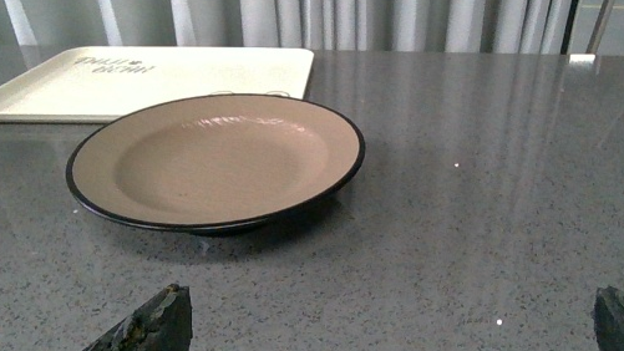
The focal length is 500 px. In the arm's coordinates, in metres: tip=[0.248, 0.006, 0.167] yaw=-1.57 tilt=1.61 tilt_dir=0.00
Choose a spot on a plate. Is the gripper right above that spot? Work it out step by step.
Plate: pixel (209, 164)
Going straight down, the gripper lands: below the picture
Offset right in the picture ≈ -0.124 m
Offset up in the picture ≈ 0.303 m
Picture right, in the arm's axes = (cos(yaw), sin(yaw)) = (cos(-1.57), sin(-1.57)) = (0.001, -1.000)
Picture up, in the arm's axes = (-sin(yaw), cos(yaw)) = (1.000, 0.001)
Move = offset right · picture right + offset up · picture up = -0.124 · (0.001, -1.000) + 0.303 · (1.000, 0.001) = (0.303, 0.124) m
Goal = tip + move = (0.248, 0.006) + (0.303, 0.124) = (0.551, 0.130) m
Length of the move = √(0.303² + 0.124²) = 0.327 m
Lined up (within 0.02 m)? 0.327 ≥ 0.02, so no
